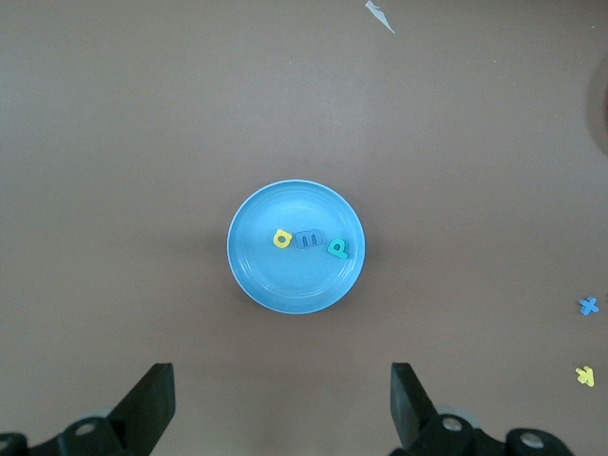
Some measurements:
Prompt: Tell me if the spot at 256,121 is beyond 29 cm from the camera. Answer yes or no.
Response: yes

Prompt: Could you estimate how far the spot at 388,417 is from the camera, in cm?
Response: approximately 60.1 cm

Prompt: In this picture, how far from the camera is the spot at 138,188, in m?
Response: approximately 0.533 m

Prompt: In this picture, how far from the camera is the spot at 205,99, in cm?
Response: approximately 51.3 cm

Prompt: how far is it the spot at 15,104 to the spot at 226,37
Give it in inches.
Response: approximately 12.2 in

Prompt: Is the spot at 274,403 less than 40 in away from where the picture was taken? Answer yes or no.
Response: yes

